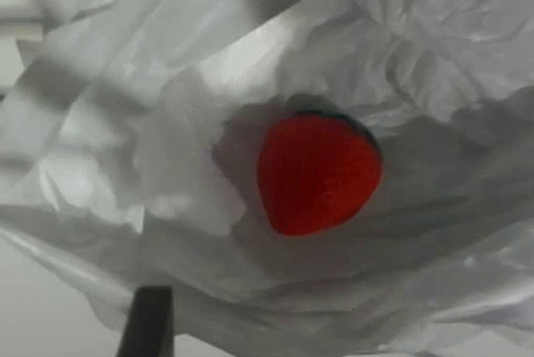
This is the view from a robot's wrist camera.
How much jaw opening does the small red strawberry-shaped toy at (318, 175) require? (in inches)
about 1.8 in
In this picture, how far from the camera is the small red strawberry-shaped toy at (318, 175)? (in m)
about 0.263 m
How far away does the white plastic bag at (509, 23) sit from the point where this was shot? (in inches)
about 10.4 in
